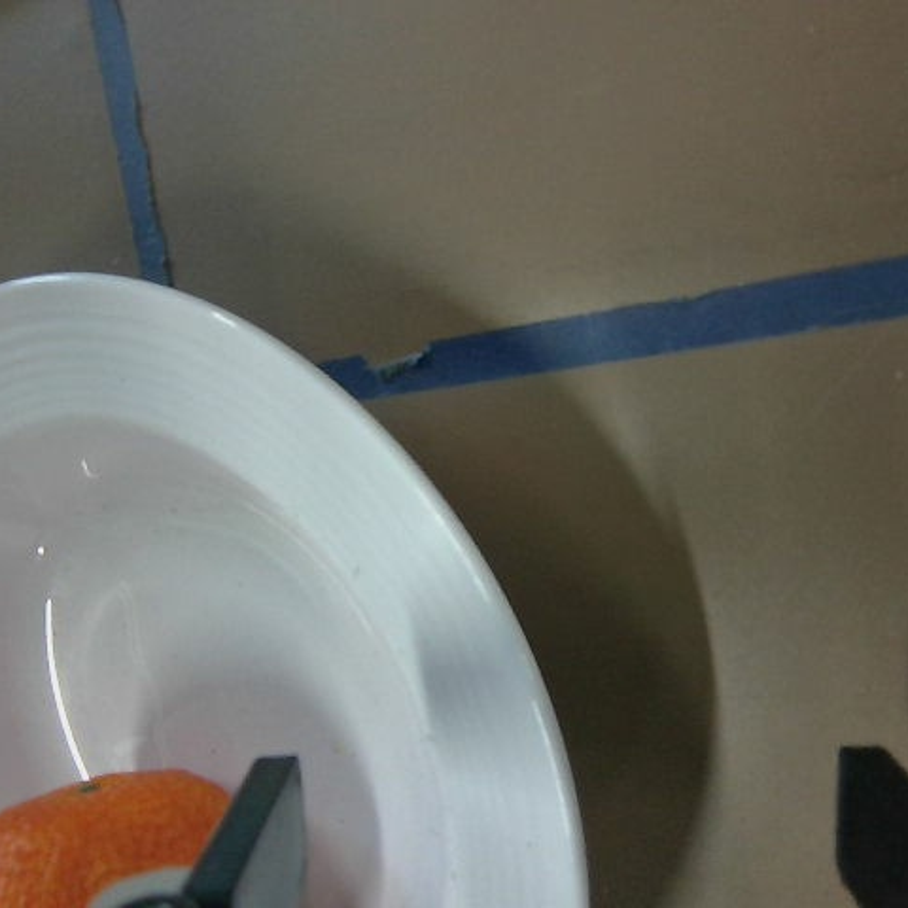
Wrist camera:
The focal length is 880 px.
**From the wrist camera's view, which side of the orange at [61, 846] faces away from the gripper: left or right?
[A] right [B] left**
B

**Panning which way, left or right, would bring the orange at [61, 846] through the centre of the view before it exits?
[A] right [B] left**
B

